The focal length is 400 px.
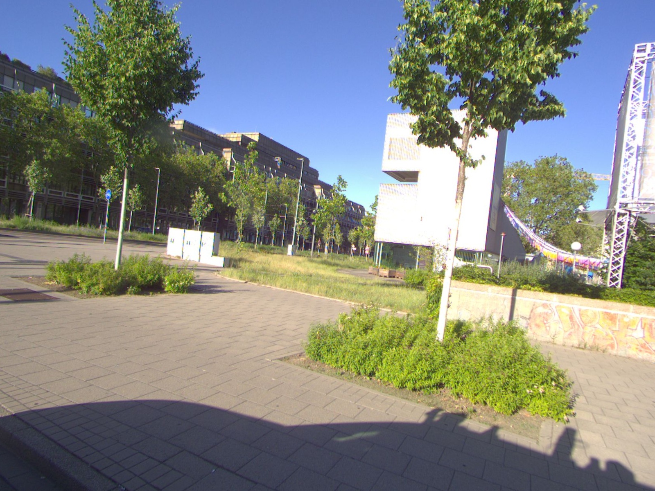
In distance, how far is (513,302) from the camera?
819 centimetres

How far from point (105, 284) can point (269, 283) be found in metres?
4.97

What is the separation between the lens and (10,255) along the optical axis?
42.1 feet

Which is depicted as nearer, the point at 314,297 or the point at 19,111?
the point at 314,297

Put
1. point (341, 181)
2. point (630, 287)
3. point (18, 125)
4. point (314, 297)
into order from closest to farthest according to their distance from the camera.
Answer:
1. point (314, 297)
2. point (630, 287)
3. point (341, 181)
4. point (18, 125)

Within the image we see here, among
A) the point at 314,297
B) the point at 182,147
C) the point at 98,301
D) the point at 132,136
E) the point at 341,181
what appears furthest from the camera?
the point at 341,181

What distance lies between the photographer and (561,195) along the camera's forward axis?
6341cm

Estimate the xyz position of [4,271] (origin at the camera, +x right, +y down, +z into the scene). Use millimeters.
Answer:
(-7303, 571, 9303)

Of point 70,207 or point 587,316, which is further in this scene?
point 70,207

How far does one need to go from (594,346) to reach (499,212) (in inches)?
1188

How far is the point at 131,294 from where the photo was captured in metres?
7.85

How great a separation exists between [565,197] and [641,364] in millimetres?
72688

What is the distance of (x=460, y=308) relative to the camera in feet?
28.4

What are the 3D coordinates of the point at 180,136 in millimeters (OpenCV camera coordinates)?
(-3388, -2405, 9473)

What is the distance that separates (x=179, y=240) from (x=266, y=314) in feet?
46.6

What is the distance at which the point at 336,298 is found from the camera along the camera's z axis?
34.5ft

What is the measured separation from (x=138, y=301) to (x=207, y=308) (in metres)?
1.25

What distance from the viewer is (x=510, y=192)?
78650mm

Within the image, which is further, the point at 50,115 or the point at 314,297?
the point at 50,115

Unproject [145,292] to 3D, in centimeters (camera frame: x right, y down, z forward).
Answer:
(-374, 94, 837)

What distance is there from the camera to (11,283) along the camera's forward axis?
26.0 ft

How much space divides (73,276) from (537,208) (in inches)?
2703

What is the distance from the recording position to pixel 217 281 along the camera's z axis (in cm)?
1169
